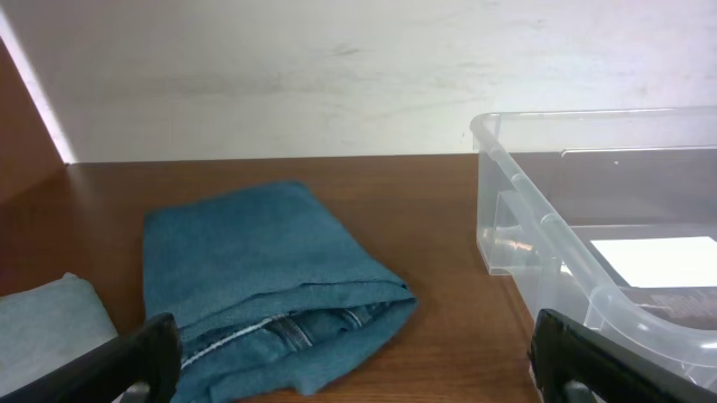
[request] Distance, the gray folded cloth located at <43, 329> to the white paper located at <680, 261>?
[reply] about 560 mm
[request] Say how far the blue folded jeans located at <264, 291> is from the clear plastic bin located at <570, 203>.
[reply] about 335 mm
